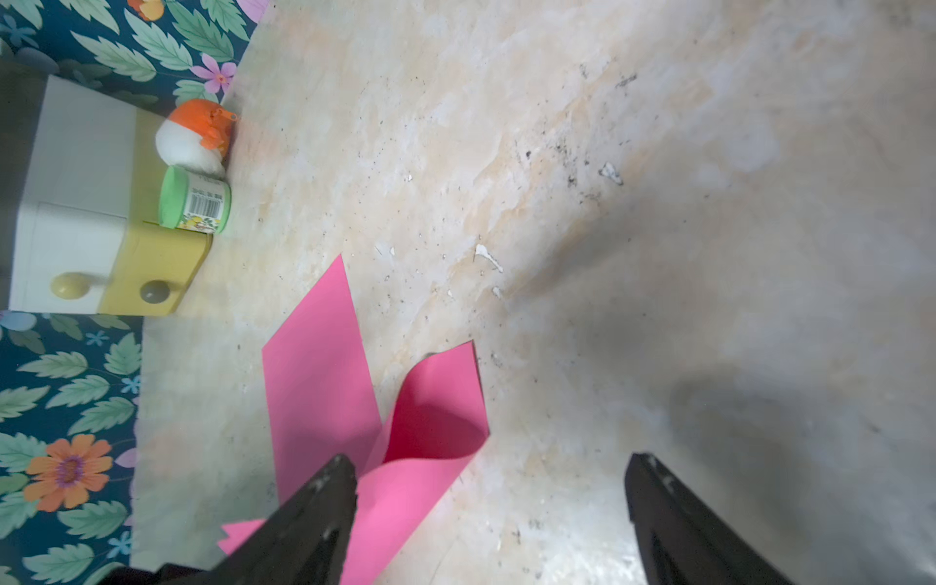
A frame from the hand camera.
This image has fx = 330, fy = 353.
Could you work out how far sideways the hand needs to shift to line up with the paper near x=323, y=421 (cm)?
About 11.5 cm left.
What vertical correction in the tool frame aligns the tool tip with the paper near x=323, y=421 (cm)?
Move 9.7 cm down.
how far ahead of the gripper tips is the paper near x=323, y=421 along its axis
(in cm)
10.4 cm more.
